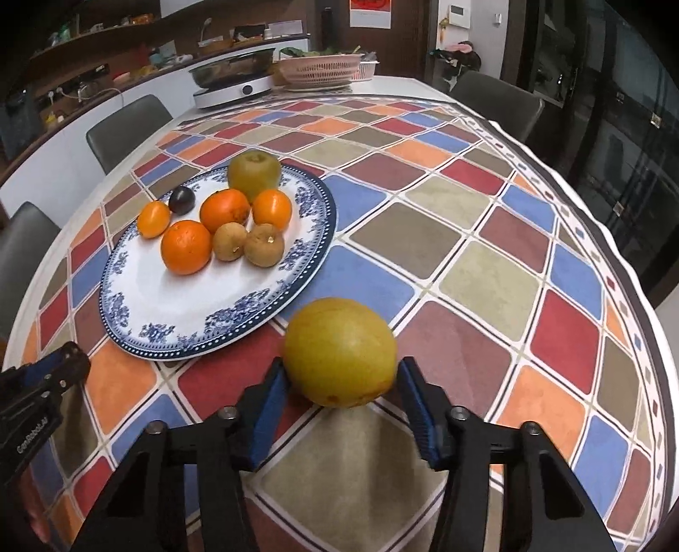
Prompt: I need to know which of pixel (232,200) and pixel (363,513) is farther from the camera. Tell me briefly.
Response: Pixel (232,200) is the more distant one.

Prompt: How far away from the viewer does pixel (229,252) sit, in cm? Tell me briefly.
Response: Somewhere near 16.4 centimetres.

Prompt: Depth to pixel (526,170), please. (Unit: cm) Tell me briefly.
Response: I'd say 28.4 centimetres.

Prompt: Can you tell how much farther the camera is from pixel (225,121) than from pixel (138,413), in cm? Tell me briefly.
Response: 30.9 centimetres.

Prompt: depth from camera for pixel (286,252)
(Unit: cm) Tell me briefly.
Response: It's roughly 17.1 centimetres from the lens.

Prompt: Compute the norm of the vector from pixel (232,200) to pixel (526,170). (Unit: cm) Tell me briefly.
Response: The distance is about 38.4 centimetres.

